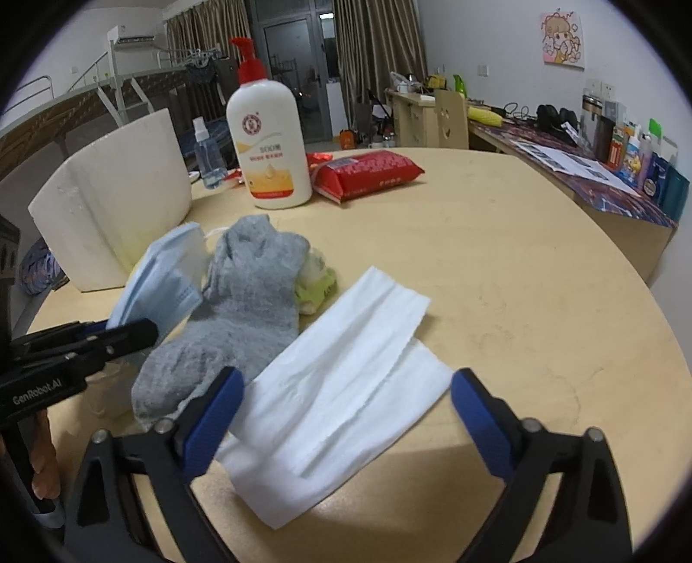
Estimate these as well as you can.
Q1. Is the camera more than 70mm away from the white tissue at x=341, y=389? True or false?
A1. True

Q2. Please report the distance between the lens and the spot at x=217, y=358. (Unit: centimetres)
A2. 12.3cm

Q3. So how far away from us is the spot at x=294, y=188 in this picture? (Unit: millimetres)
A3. 262mm

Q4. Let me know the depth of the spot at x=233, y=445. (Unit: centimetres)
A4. 10.4cm

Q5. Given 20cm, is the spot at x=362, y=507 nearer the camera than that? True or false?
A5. True

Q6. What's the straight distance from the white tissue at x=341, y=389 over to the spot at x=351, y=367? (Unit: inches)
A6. 0.5in

